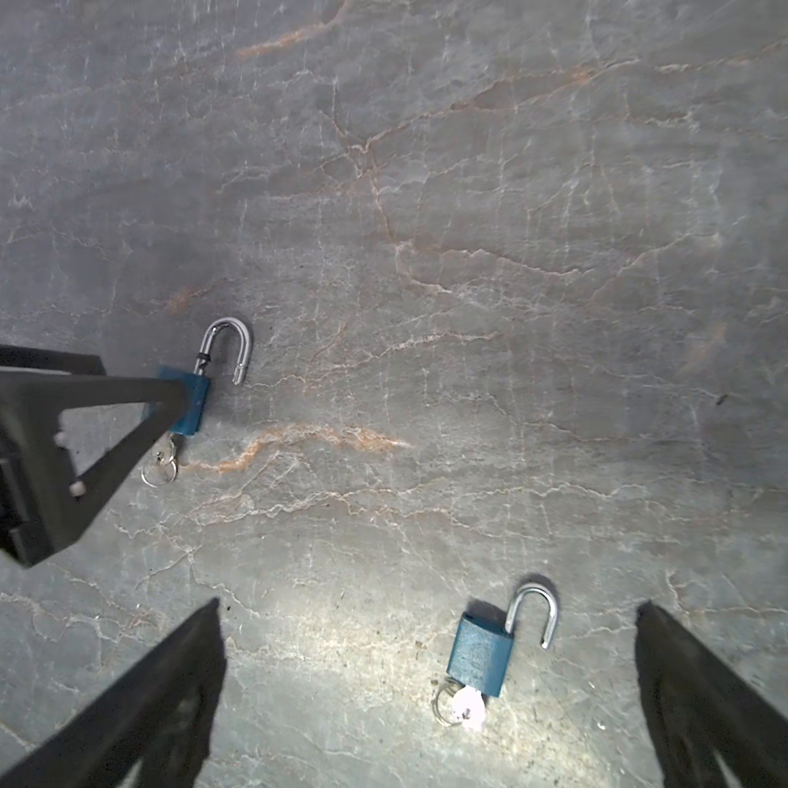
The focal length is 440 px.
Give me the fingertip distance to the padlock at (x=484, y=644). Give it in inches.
4.6 in

